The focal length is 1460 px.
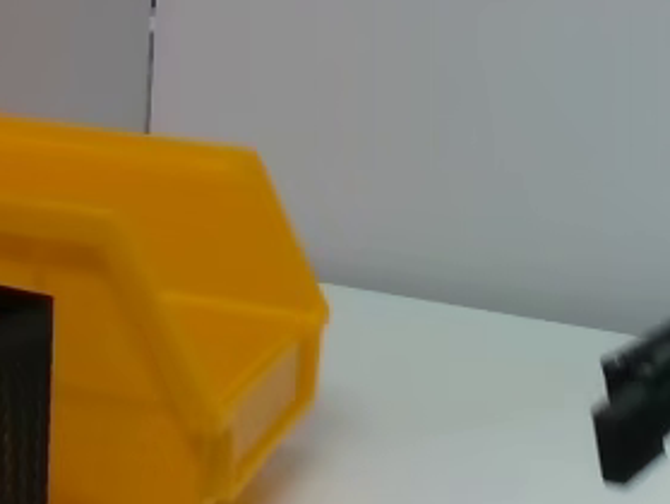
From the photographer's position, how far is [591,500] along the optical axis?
1.849 feet

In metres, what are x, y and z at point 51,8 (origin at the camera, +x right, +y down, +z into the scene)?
(-0.145, -0.125, 0.771)

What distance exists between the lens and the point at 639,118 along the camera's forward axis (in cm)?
81.9

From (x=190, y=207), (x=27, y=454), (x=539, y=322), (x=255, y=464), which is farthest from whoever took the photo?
(x=539, y=322)

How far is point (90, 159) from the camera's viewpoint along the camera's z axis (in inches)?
22.38

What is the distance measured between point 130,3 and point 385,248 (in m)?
0.203

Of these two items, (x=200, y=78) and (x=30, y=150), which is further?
(x=200, y=78)

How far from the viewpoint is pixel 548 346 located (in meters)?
0.763

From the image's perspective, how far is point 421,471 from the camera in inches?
22.81

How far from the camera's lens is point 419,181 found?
0.858m

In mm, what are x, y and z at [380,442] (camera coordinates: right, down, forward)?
(19, 80, 606)

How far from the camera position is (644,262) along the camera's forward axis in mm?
834

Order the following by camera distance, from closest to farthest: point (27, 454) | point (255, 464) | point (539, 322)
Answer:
point (27, 454) → point (255, 464) → point (539, 322)

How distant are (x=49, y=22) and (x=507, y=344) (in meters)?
0.289

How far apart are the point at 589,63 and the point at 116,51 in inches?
10.52

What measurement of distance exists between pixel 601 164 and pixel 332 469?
32.7cm

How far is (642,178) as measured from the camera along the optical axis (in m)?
0.826

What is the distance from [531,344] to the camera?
2.511 ft

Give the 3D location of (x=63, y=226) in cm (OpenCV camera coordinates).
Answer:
(-7.9, -0.7, 43.5)

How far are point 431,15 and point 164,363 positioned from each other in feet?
1.449

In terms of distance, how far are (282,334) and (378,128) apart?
324mm

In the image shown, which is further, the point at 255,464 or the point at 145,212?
the point at 145,212
